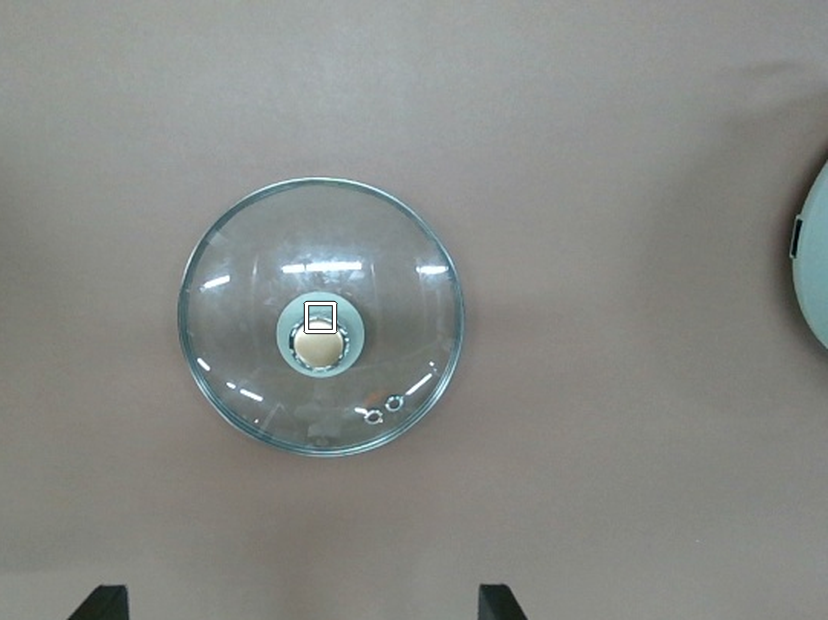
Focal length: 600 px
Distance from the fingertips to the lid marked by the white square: 33.2 cm.
